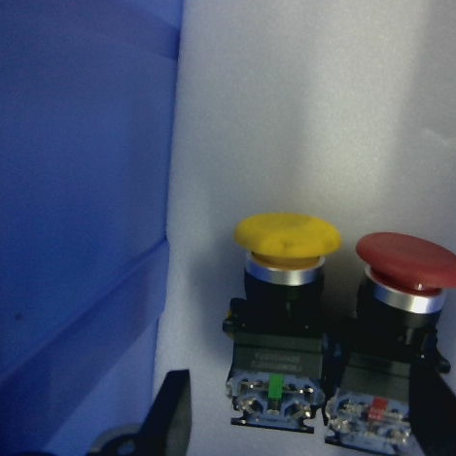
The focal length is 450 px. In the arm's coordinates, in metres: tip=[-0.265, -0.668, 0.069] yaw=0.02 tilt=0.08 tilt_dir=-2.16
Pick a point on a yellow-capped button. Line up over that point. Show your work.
Yellow-capped button: at (283, 239)
Where the gripper would land: (297, 383)
Gap right in the picture ≈ -0.004 m
Gap up in the picture ≈ 0.051 m
Picture right, in the arm's axes = (cos(yaw), sin(yaw)) = (cos(0.02), sin(0.02)) = (1.000, 0.020)
Picture up, in the arm's axes = (-sin(yaw), cos(yaw)) = (-0.020, 1.000)
Move = gap right × picture right + gap up × picture up = -0.004 × (1.000, 0.020) + 0.051 × (-0.020, 1.000) = (-0.005, 0.051) m
Target = tip + move = (-0.265, -0.668) + (-0.005, 0.051) = (-0.270, -0.617) m
Distance to move = √((-0.005)² + 0.051²) = 0.051 m
Lined up already (within 0.02 m)? 0.051 ≥ 0.02, so no
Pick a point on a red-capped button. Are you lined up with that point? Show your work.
Red-capped button: at (405, 262)
Where the gripper would land: (297, 383)
Gap right in the picture ≈ 0.038 m
Gap up in the picture ≈ 0.043 m
Picture right, in the arm's axes = (cos(yaw), sin(yaw)) = (cos(0.02), sin(0.02)) = (1.000, 0.020)
Picture up, in the arm's axes = (-sin(yaw), cos(yaw)) = (-0.020, 1.000)
Move = gap right × picture right + gap up × picture up = 0.038 × (1.000, 0.020) + 0.043 × (-0.020, 1.000) = (0.037, 0.044) m
Target = tip + move = (-0.265, -0.668) + (0.037, 0.044) = (-0.228, -0.624) m
Distance to move = √(0.037² + 0.044²) = 0.057 m
Lined up (within 0.02 m)? 0.057 ≥ 0.02, so no
